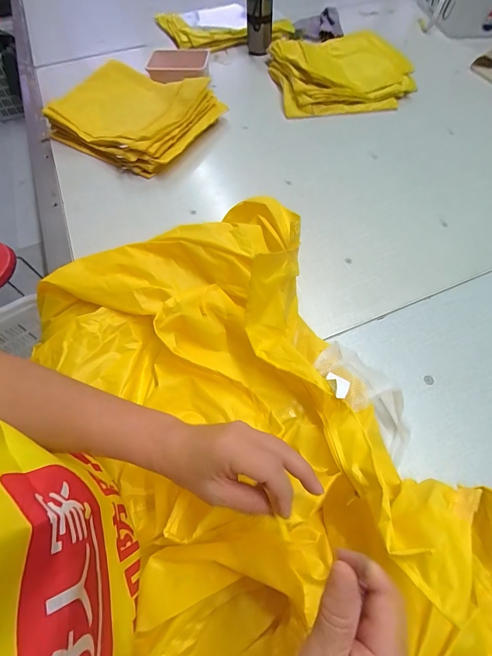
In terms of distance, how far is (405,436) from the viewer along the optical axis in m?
0.403

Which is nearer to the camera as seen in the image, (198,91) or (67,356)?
(67,356)

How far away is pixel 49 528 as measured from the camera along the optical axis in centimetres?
18.6

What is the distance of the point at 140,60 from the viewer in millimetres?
1115

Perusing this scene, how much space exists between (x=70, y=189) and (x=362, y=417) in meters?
0.740

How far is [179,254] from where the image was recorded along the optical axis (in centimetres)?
50.2

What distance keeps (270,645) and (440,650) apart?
15.2cm

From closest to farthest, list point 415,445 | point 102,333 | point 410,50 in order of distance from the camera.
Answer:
point 415,445 < point 102,333 < point 410,50

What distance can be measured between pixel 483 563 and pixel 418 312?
33.6 centimetres

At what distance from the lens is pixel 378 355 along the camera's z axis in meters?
0.479

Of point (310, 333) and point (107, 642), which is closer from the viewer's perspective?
point (107, 642)

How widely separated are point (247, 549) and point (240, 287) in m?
0.348

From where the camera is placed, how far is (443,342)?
1.568 ft

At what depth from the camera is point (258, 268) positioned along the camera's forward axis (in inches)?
14.83

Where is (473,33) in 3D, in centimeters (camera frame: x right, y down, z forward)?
(77.1, -100.0, 103.4)

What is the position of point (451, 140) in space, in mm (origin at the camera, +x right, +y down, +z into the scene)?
(505, -461, 749)

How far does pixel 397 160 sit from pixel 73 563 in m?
0.878

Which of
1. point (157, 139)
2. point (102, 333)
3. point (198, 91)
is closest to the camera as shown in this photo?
point (102, 333)

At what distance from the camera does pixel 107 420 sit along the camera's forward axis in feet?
0.889

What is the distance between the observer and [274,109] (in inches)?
32.13

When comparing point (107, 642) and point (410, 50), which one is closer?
point (107, 642)

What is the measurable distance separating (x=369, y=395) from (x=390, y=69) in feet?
3.305

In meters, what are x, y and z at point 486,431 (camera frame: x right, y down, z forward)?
(0.323, 0.140, 0.410)
